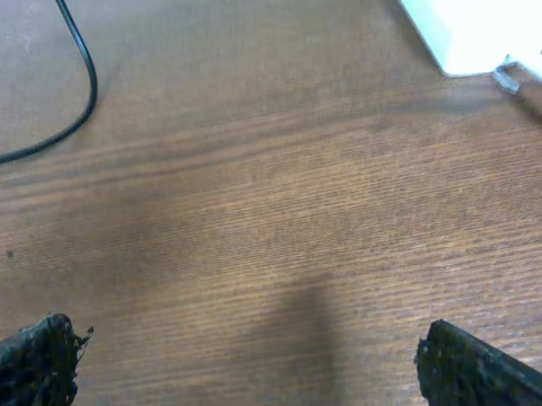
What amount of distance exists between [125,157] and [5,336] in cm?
10.4

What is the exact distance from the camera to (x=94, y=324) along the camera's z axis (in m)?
0.15

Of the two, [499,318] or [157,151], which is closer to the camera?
[499,318]

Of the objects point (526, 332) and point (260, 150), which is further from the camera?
point (260, 150)

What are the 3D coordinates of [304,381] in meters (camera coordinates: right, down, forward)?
(0.012, 0.065, 0.134)

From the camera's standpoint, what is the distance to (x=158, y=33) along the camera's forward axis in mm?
265

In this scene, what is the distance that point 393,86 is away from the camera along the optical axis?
0.20 metres

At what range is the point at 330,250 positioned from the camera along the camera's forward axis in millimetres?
160

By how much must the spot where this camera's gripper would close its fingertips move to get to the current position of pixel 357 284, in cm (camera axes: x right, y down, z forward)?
(4.0, -0.1, 5.6)

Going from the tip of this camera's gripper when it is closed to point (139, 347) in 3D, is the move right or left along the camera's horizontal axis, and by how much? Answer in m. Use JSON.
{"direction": "left", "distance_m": 0.049}

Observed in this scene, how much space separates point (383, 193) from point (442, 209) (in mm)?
25

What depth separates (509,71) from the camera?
7.81 inches

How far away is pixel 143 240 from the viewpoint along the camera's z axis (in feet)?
0.57

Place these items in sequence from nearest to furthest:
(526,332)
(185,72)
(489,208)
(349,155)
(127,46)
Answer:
(526,332) < (489,208) < (349,155) < (185,72) < (127,46)

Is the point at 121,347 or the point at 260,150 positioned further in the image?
the point at 260,150

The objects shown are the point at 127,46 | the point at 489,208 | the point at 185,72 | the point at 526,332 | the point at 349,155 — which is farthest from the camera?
the point at 127,46

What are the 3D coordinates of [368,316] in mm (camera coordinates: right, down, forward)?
(38, 44, 144)

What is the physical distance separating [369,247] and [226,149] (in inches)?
3.55

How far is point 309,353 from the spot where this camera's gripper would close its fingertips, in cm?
5.4

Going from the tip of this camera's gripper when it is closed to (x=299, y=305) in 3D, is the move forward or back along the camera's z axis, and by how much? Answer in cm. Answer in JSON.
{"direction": "forward", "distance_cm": 5.5}

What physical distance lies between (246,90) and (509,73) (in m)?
0.14

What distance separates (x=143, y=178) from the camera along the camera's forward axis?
19.4 centimetres

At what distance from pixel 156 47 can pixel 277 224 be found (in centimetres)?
17.0

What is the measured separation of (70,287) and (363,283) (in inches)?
5.19

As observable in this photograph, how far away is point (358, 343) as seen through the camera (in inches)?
5.49

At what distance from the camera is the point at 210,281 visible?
0.16 m

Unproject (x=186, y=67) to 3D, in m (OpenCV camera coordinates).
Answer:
(-0.056, -0.090, 0.239)
